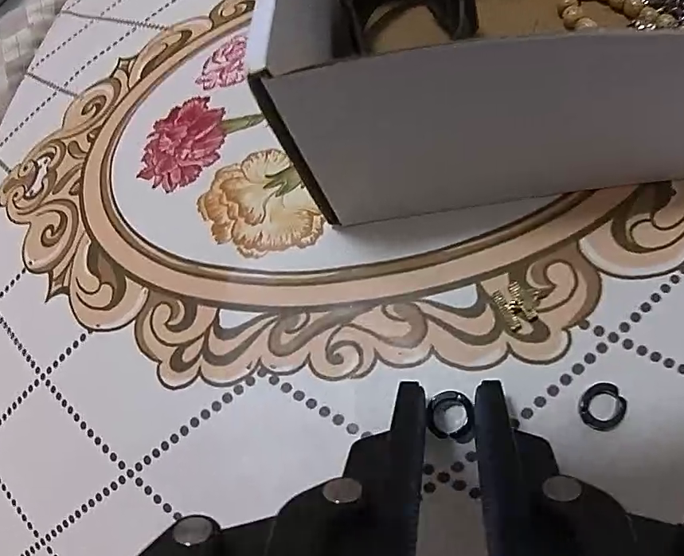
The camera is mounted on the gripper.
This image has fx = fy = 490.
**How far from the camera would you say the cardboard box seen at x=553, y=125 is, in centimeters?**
Roughly 11.1 cm.

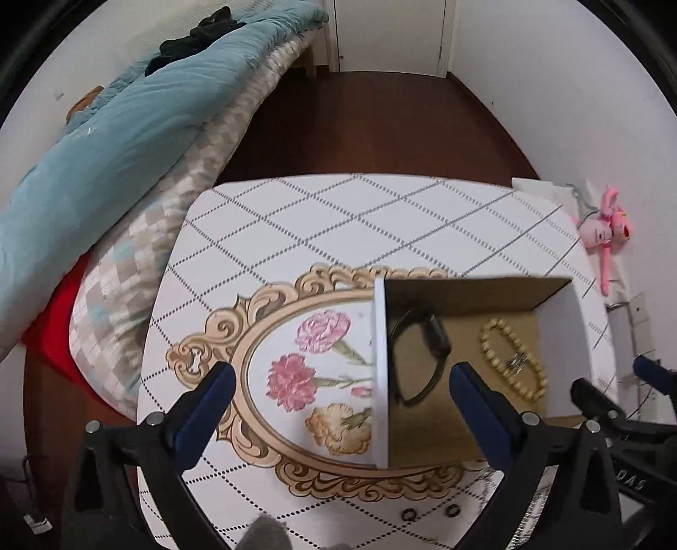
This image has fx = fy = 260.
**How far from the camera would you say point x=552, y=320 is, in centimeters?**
Roughly 18.1 cm.

